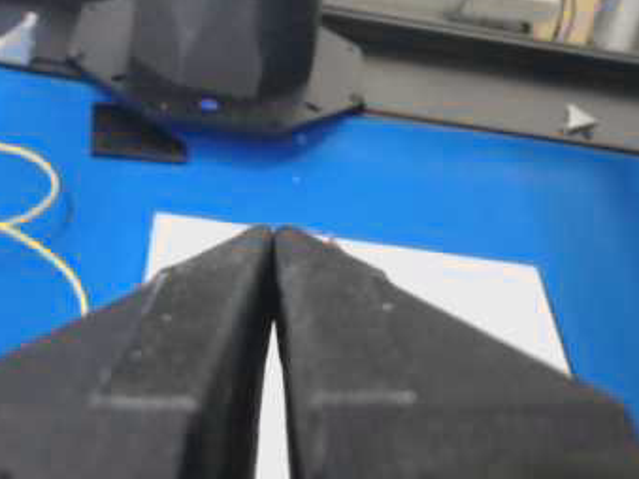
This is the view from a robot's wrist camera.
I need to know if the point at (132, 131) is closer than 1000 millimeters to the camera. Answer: Yes.
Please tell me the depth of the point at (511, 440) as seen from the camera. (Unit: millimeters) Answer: 77 millimeters.
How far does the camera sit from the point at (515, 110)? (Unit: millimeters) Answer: 834 millimeters.
